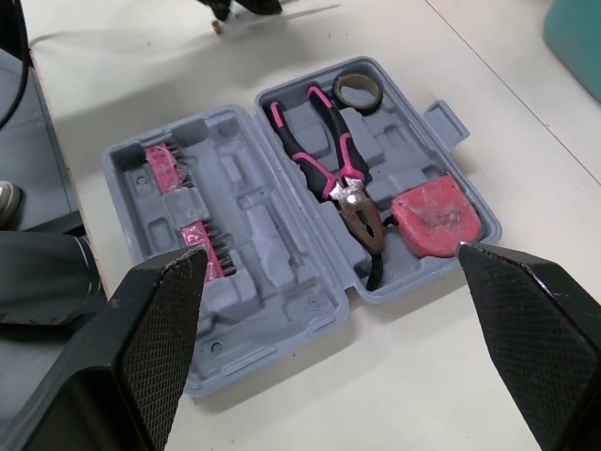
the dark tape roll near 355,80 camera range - 32.8 centimetres
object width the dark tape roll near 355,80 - 4.5 centimetres
